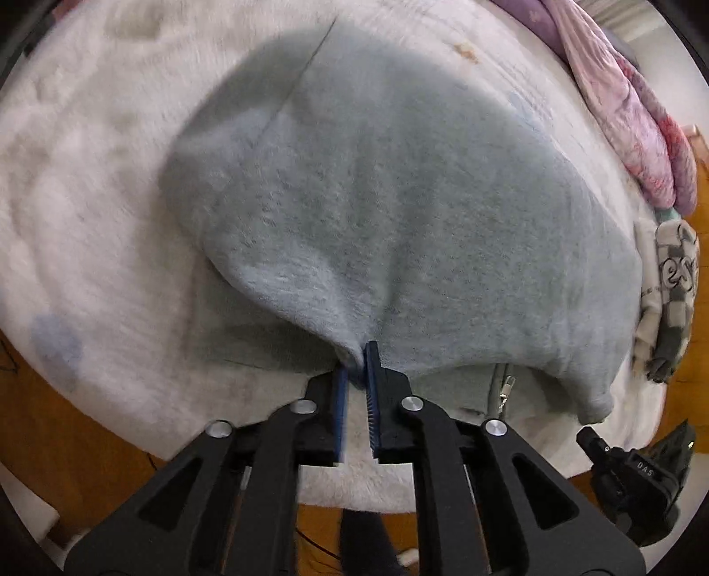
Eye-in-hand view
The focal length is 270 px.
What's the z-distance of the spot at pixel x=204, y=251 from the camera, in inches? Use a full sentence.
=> The spot at pixel x=204, y=251 appears at a camera distance of 4.6 in.
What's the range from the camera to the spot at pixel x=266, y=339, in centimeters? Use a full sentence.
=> Looking through the camera, the spot at pixel x=266, y=339 is about 13.1 cm away.
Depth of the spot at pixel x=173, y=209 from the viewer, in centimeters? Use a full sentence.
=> Looking through the camera, the spot at pixel x=173, y=209 is about 11.7 cm away.
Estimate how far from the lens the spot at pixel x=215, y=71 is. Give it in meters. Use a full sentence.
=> In camera coordinates, the spot at pixel x=215, y=71 has a depth of 0.126 m.
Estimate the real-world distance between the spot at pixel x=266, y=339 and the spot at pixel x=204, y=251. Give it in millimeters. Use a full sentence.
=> Between the spot at pixel x=266, y=339 and the spot at pixel x=204, y=251, the distance is 54 mm.
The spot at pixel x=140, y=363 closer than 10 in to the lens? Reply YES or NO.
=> YES
